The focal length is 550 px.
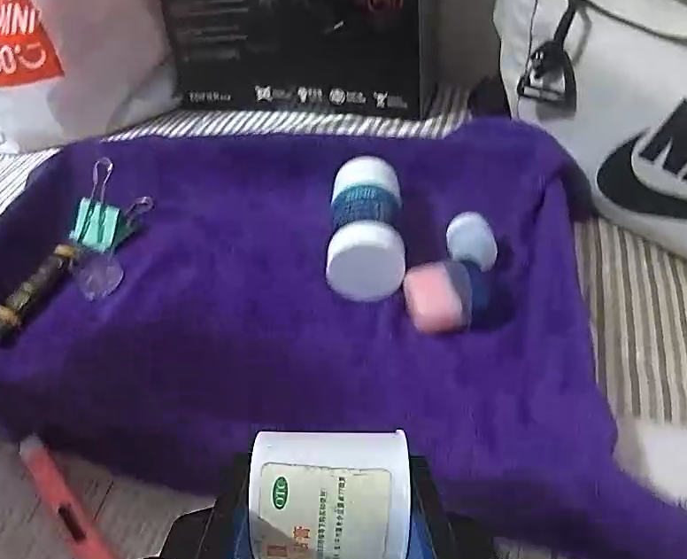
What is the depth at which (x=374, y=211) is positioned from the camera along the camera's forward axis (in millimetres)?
257

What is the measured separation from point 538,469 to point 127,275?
0.777ft

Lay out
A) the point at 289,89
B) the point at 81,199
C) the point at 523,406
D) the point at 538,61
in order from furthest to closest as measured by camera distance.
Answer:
the point at 289,89, the point at 81,199, the point at 538,61, the point at 523,406

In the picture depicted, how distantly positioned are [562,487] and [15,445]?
234 mm

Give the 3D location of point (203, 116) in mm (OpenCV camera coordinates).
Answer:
(-121, -145, 454)

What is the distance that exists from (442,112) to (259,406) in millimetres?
298

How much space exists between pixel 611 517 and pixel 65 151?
395 millimetres

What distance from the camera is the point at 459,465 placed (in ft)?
0.520

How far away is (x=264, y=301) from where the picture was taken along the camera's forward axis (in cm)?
26.6

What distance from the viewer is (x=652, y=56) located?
231 millimetres

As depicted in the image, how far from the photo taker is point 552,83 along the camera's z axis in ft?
0.905

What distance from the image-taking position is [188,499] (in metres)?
0.194

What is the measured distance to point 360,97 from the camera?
0.410 m

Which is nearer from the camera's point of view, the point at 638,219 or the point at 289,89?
the point at 638,219

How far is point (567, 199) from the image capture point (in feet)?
0.938

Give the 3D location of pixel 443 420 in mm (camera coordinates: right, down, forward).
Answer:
(39, 54, 204)

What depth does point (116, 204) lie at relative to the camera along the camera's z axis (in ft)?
1.134

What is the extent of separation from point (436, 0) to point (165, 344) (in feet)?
1.108

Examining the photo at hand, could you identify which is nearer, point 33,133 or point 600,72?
point 600,72

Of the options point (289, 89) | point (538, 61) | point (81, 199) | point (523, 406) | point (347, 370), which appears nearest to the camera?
point (523, 406)

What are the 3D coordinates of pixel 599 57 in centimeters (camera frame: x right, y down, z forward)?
(13.5, -12.1, 25.1)

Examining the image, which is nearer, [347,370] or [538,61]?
[347,370]

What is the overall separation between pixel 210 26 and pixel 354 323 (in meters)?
0.292
